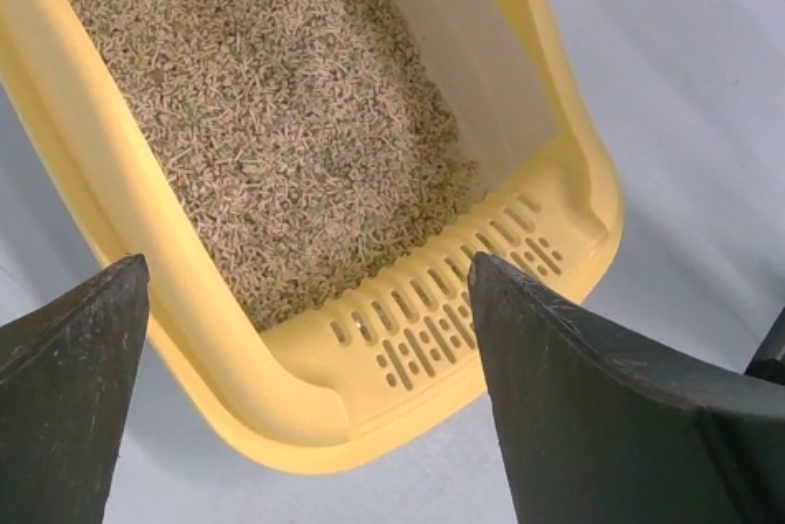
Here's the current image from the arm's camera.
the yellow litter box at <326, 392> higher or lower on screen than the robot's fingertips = lower
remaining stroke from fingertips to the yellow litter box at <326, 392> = 1.2 inches
